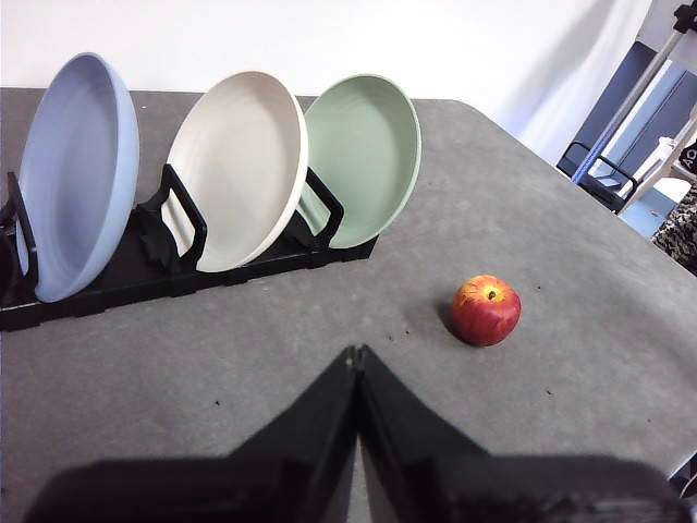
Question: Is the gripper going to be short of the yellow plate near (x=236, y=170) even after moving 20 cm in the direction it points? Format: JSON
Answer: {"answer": true}

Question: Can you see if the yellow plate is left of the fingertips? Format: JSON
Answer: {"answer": true}

